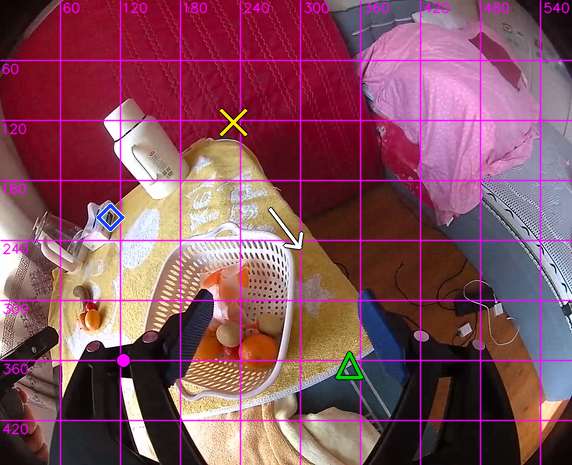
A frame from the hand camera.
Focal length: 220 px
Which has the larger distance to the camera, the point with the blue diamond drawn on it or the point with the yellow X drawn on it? The point with the yellow X drawn on it
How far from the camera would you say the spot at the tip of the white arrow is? 295 mm
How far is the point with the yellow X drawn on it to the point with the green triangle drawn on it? 932 mm
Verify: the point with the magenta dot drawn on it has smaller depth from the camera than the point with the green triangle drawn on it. Yep
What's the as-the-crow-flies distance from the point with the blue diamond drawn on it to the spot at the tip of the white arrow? 551 mm
